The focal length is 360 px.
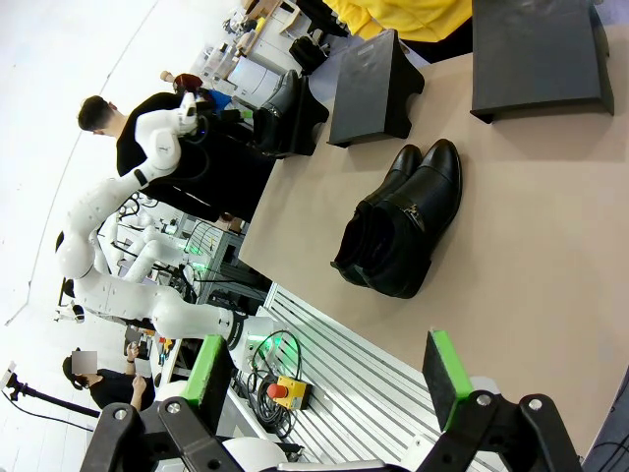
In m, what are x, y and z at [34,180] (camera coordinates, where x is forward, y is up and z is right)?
(3.820, 0.872, -3.912)

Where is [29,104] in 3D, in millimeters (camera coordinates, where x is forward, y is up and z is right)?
(3473, 1892, -3905)

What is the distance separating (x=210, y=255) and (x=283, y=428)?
1.441 meters

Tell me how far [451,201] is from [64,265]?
3.157 ft

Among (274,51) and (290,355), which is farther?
(274,51)

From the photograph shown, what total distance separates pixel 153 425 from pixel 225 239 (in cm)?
209.3

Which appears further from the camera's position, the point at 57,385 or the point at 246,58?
the point at 246,58

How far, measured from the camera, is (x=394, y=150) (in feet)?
2.332

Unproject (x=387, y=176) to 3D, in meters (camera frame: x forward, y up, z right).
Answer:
(0.611, 0.117, 0.127)

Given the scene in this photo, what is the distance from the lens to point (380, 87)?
67.6 centimetres

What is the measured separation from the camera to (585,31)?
0.977 feet

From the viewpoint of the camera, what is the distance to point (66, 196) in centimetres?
411.2

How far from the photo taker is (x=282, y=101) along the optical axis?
3.273 feet

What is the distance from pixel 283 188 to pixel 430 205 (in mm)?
698

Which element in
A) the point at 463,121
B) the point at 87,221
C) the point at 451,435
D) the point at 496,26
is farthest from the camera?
the point at 87,221

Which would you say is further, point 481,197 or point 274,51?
point 274,51

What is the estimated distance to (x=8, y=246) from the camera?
148.24 inches

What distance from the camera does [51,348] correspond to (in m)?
3.422

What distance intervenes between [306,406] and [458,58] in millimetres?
906

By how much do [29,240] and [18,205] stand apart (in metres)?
0.546

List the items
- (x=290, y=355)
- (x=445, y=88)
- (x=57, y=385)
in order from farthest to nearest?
(x=57, y=385) > (x=290, y=355) > (x=445, y=88)

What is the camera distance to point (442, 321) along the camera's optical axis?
47.4cm

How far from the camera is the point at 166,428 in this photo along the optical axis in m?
0.087
